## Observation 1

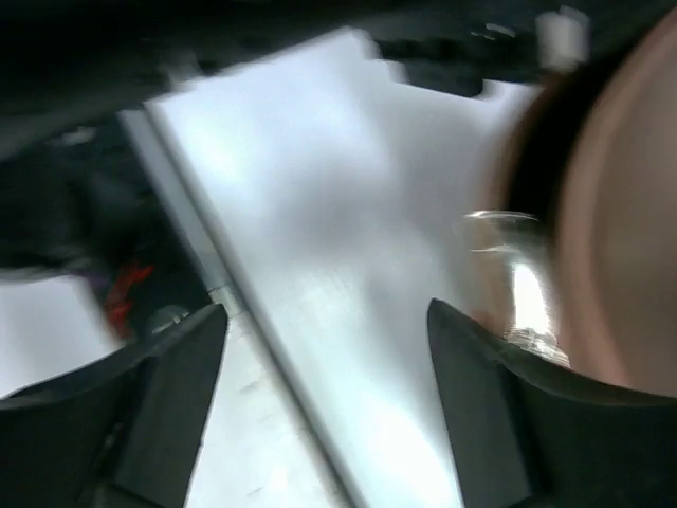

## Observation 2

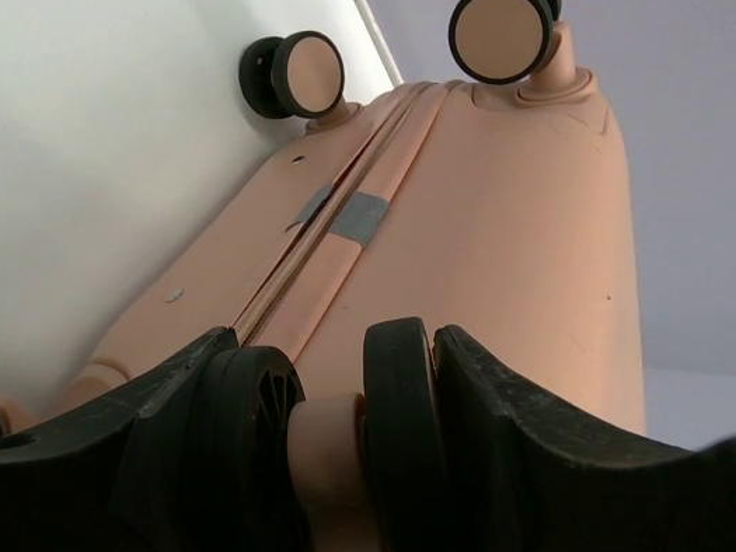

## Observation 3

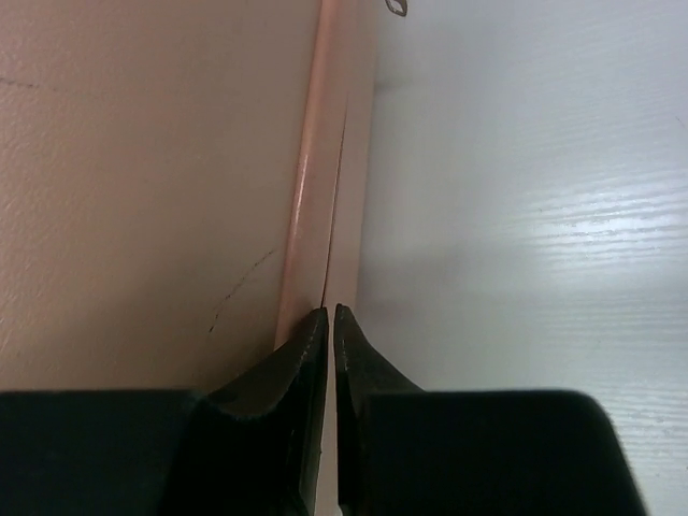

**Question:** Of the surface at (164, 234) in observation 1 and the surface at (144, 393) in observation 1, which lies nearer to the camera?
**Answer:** The surface at (144, 393) in observation 1 is closer to the camera.

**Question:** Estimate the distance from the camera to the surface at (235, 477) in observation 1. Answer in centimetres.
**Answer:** About 27.3 cm.

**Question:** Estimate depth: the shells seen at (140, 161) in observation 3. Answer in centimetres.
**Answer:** Roughly 9.9 cm from the viewpoint.

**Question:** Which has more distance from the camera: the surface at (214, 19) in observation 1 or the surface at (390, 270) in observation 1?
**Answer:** The surface at (390, 270) in observation 1, I'd say.

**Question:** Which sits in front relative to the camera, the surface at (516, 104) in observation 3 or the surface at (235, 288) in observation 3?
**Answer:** That's the surface at (235, 288) in observation 3.

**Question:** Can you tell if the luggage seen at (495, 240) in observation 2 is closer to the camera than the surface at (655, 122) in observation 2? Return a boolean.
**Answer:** True

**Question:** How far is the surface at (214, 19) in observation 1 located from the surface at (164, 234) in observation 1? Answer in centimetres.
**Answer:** Straight line: 23.2 cm.

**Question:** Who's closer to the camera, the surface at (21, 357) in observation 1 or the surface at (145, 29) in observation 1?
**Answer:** It's the surface at (145, 29) in observation 1.

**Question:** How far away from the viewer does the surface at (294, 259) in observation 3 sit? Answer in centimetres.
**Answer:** 14.4 cm from the camera.

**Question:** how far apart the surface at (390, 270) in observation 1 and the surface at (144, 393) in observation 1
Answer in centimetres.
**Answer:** ~18.6 cm

